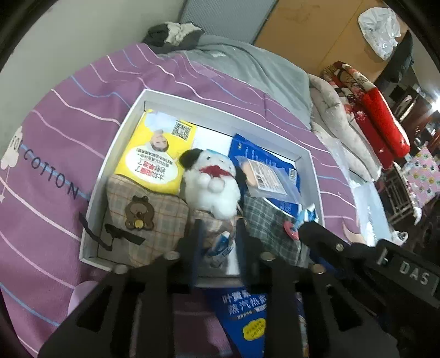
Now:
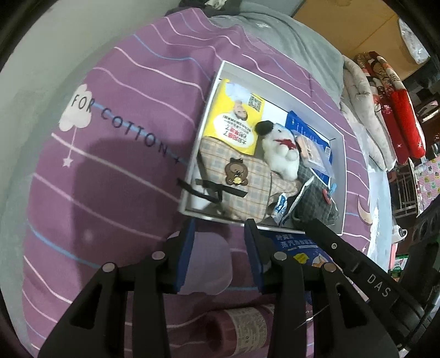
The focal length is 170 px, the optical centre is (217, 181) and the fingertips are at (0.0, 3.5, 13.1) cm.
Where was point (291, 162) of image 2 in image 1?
[217, 194]
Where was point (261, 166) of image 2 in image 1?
[174, 205]
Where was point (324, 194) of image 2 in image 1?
[285, 228]
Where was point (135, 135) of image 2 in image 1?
[48, 176]
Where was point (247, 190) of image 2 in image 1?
[152, 236]
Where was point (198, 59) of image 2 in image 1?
[124, 93]
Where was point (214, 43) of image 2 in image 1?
[143, 74]
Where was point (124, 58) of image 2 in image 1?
[57, 99]
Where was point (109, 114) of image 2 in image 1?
[30, 155]
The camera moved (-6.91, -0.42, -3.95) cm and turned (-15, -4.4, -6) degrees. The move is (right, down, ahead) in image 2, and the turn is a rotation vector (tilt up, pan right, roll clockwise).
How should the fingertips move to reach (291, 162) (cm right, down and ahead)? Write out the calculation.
Same point in image 1: (217, 194)
Lens distortion: too large to triangulate
Estimated depth ~ 17.7 cm
Right of the camera ~ 8.2 cm
Down from the camera ~ -2.2 cm
From the fingertips = (right, down, depth) - fingertips = (8.2, -2.2, 17.7) - (0.0, 3.5, 13.1) = (8.2, -5.7, 4.6) cm
Would the fingertips close on that exact spot? no
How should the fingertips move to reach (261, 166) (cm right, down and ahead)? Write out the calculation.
Same point in image 1: (174, 205)
Lens distortion: small
With the camera's turn undone = (174, 205) rotated by (15, 4.4, 6) degrees = (188, 156)
Parallax in x = 188 - 261 = -73 px
Pixels from centre = 188 - 217 = -29 px
Depth = (focal length * move right - pixels from centre * move ahead) / parallax = (170 * (-6.91) - (-29) * (-3.95)) / (-73) = (-1174.7 - 114.55) / (-73) = -1289.25 / (-73) = 17.7 cm
Right of the camera = (x - centre x) * depth / focal length = (261 - 217) * 17.7 / 170 = 4.6 cm
Down from the camera = (y - centre y) * depth / focal length = (166 - 181) * 17.7 / 170 = -1.6 cm
From the fingertips = (right, down, depth) - fingertips = (4.6, -1.6, 17.7) - (0.0, 3.5, 13.1) = (4.6, -5.1, 4.6) cm
Would the fingertips close on that exact spot? no
